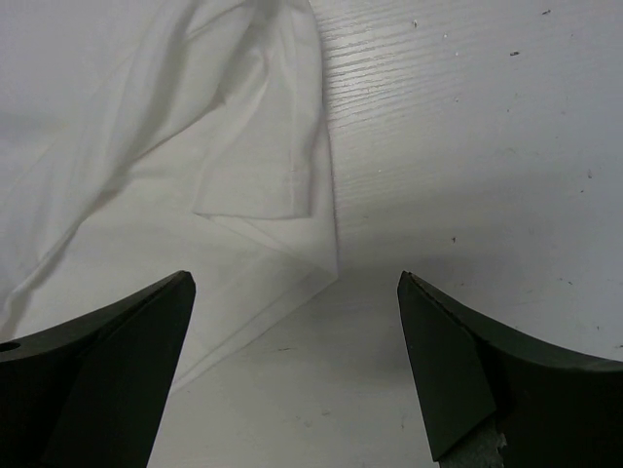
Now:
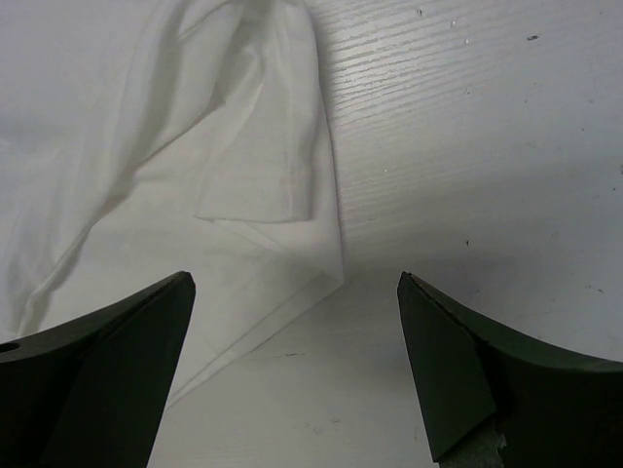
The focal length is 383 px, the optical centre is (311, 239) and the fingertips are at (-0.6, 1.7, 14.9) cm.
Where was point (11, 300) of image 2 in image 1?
out of view
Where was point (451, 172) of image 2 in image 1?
[440, 173]
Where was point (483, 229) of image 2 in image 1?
[468, 227]
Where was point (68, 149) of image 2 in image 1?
[61, 143]
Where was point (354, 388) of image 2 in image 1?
[344, 381]
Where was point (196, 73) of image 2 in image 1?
[201, 72]
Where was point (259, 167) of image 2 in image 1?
[261, 165]
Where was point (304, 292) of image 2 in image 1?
[298, 288]
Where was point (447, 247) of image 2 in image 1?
[435, 243]
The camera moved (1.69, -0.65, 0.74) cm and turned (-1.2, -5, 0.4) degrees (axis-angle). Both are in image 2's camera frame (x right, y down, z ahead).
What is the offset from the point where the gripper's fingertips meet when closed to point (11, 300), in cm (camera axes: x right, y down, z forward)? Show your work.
In image 1: out of view, so can't triangulate
Estimated depth ≈ 27.2 cm
Right of the camera ≈ -21.7 cm
Down from the camera ≈ 4.4 cm
From the fingertips = (right, down, depth) − fingertips = (-21.7, 4.4, 27.2) − (-0.6, 1.7, 14.9) = (-21.1, 2.7, 12.3) cm
If I closed now, would that point be between the fingertips? no
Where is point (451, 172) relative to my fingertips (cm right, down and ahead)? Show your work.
In image 1: (440, 173)
Lens distortion: small
Without the rotation = (440, 173) rotated by (1.2, 5, -0.4) degrees = (479, 161)
Parallax in x = 479 − 451 = 28 px
Pixels from centre = 479 − 311 = 168 px
Depth = (focal length × move right − pixels from centre × move ahead) ÷ parallax = (383 × 1.69 − 168 × 0.74) ÷ 28 = (647.27 − 124.32) ÷ 28 = 522.95 ÷ 28 = 18.7 cm
Right of the camera = (x − centre x) × depth ÷ focal length = (451 − 311) × 18.7 ÷ 383 = 6.8 cm
Down from the camera = (y − centre y) × depth ÷ focal length = (172 − 239) × 18.7 ÷ 383 = -3.3 cm
From the fingertips = (right, down, depth) − fingertips = (6.8, -3.3, 18.7) − (-0.6, 1.7, 14.9) = (7.4, -5.0, 3.8) cm
If I closed now, would that point be between the fingertips? no
